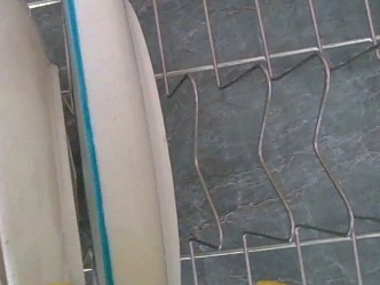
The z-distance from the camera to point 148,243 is 89 millimeters.
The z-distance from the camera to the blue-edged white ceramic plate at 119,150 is 86 millimeters.
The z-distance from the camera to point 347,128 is 281 millimeters.
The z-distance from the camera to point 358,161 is 279 millimeters.
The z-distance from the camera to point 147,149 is 91 millimeters.
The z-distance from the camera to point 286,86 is 286 millimeters.
